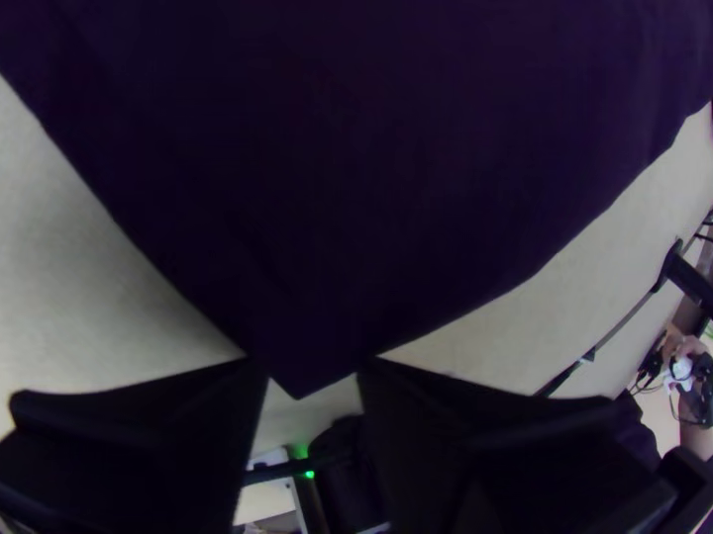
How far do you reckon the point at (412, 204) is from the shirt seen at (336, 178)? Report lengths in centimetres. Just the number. 2.6
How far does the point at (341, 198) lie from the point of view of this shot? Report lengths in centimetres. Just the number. 9.1
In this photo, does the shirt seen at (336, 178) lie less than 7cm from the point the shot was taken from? no
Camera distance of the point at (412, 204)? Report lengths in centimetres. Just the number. 10.1
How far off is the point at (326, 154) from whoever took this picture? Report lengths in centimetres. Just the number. 8.4
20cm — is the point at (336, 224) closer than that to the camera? yes
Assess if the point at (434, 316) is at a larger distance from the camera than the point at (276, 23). yes
